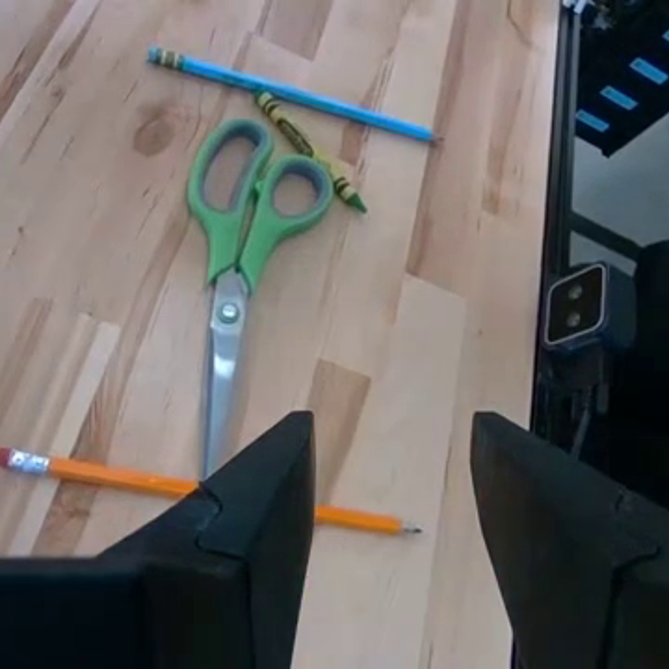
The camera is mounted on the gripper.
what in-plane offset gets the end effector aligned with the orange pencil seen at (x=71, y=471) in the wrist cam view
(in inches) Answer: 4.8 inches to the left, then 3.1 inches down
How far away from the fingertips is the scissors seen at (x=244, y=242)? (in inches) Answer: 8.7 inches
